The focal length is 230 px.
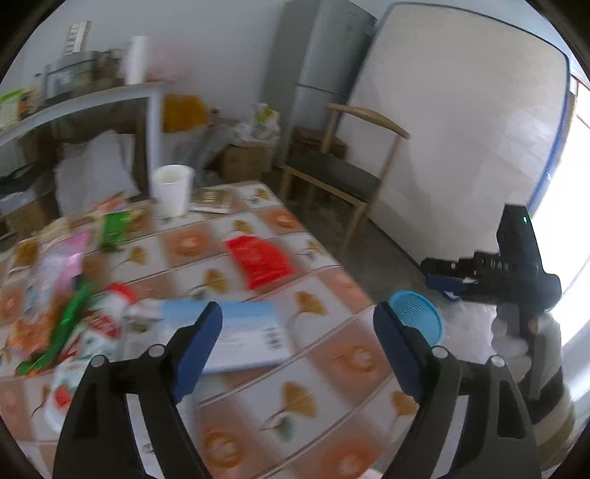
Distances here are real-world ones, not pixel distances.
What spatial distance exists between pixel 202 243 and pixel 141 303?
0.514ft

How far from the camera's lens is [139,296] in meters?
0.251

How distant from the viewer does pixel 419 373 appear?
6.2 centimetres

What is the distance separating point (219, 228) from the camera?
0.395m

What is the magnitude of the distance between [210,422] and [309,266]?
0.901 feet

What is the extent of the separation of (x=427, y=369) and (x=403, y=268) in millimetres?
1294

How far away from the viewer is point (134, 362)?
60 millimetres

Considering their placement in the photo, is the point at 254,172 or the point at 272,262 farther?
the point at 254,172

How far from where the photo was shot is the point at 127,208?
1.124 ft

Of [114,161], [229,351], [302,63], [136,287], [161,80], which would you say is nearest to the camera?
[229,351]

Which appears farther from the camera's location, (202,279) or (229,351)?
(202,279)

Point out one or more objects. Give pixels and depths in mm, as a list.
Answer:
- pale blue flat packet (236, 339): 209 mm
- white paper cup (172, 190): 343 mm
- red wrapper (260, 262): 325 mm
- desk (332, 295): 334 mm

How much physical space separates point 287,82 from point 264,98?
371 mm

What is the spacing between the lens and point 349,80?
1413 millimetres

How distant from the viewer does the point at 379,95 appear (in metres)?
1.215

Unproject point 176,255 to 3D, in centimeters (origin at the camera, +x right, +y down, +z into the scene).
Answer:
(-18.8, 1.1, 32.1)

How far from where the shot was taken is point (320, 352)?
0.258 metres

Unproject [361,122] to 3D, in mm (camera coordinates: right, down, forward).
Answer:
(473, -897, 1389)
